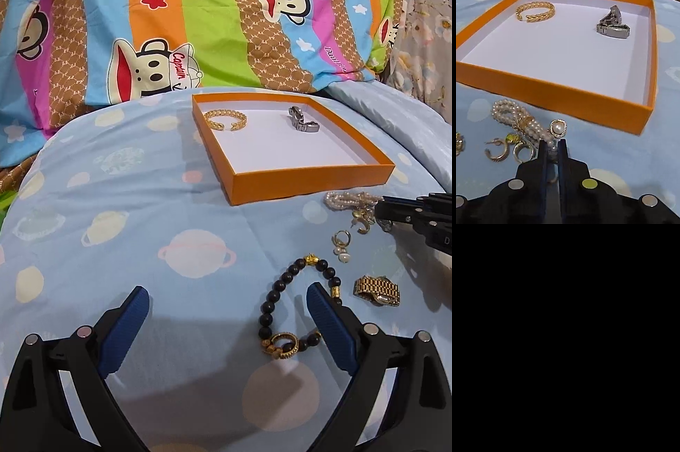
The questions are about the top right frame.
Question: What distance separates point <636, 152> from the camera? Reply in plain English.
Answer: I'd estimate 0.128 m.

Question: what depth is the orange tray at <546, 90> at
Reply in plain English.
Answer: Its depth is about 0.131 m.

Question: Quick one: point <585, 109> nearer the lens than the silver watch at <612, 27>?
Answer: yes

Question: Estimate the distance from the camera to point <561, 19>. Reply in plain English.
Answer: Roughly 0.242 m from the viewpoint.

